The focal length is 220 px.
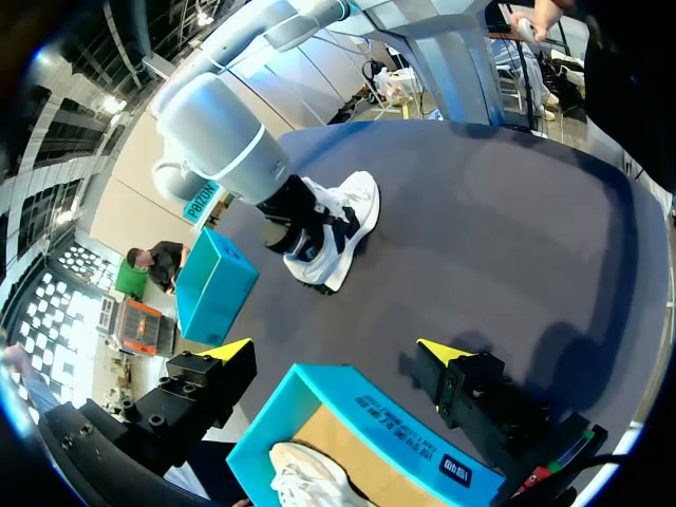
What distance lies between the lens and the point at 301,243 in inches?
15.37

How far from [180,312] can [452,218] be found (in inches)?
33.61

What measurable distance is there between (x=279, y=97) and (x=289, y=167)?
229.5cm

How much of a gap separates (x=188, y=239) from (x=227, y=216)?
1703 millimetres

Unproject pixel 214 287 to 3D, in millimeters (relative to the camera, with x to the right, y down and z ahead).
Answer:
(-344, 82, 566)

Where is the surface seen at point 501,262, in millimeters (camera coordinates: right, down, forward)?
(271, 6, 293)

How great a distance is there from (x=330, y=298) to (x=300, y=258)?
11.6 cm

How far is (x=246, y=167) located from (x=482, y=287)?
37.9 centimetres

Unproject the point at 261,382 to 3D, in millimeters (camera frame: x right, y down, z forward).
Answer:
(-187, 310, 476)

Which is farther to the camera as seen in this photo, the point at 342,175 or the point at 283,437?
the point at 342,175

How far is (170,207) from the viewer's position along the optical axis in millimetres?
1971

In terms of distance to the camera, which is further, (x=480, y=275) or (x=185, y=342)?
(x=185, y=342)

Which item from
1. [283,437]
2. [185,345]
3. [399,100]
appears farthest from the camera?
[185,345]

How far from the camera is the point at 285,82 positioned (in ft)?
5.897

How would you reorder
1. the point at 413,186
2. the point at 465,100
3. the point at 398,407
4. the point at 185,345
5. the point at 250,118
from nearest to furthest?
the point at 250,118 → the point at 398,407 → the point at 413,186 → the point at 465,100 → the point at 185,345

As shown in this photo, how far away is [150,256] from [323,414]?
7.058 ft

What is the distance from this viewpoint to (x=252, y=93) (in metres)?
1.675

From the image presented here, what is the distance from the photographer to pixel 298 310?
50.4 cm

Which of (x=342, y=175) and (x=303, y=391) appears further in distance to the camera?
(x=342, y=175)

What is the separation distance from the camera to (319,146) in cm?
79.0

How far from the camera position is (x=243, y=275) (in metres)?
0.619

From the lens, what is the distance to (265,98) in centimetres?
178.6

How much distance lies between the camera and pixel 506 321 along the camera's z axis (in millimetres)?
255
